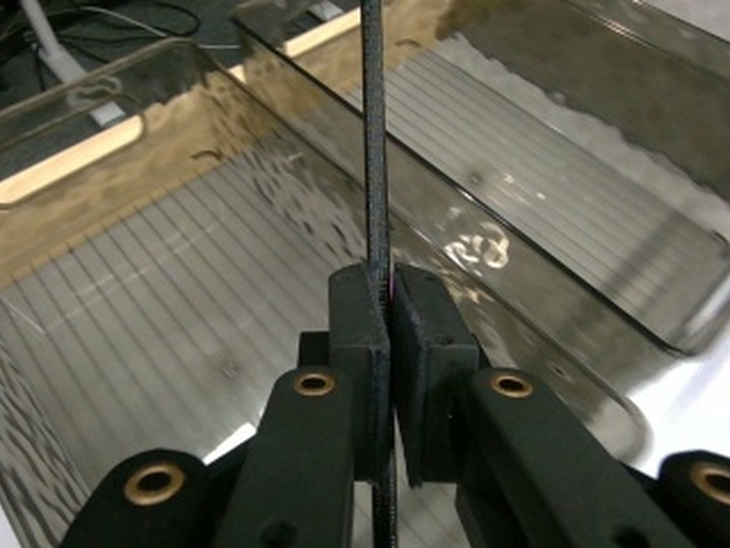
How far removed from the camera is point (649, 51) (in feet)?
0.949

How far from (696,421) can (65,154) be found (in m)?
0.331

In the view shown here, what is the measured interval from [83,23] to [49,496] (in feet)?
5.807

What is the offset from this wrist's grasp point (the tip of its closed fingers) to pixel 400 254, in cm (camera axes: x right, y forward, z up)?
(1.1, 9.1, 1.5)

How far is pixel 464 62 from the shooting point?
0.361 m

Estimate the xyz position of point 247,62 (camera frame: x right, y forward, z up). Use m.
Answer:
(-0.066, 0.273, 0.118)

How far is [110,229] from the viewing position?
0.266 meters

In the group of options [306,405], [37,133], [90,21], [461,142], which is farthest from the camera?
[90,21]

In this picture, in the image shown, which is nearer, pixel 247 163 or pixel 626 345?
pixel 626 345

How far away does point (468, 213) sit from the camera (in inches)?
7.95

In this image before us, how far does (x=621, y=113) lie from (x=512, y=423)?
1.036 feet

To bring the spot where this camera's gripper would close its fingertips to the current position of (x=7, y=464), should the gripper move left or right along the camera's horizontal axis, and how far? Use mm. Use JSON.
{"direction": "left", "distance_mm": 110}

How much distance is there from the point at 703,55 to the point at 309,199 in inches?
8.89

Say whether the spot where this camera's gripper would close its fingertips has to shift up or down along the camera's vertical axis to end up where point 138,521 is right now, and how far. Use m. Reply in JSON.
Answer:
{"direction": "down", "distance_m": 0.018}

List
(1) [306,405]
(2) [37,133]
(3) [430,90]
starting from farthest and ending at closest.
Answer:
1. (3) [430,90]
2. (2) [37,133]
3. (1) [306,405]

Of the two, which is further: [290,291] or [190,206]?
[190,206]

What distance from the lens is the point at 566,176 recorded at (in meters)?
0.310

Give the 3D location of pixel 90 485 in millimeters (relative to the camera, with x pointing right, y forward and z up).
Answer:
(-116, 202, -89)

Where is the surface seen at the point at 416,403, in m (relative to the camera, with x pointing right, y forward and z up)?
(0.008, 0.080, -0.021)

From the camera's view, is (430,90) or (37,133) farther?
(430,90)

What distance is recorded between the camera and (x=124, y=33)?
4.871 ft

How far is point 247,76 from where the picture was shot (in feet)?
0.923

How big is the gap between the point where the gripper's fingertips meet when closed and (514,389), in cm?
4.5

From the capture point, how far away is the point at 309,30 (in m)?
0.306

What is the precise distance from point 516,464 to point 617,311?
137 mm

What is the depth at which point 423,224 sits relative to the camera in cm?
22.9

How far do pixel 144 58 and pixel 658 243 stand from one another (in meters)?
0.291
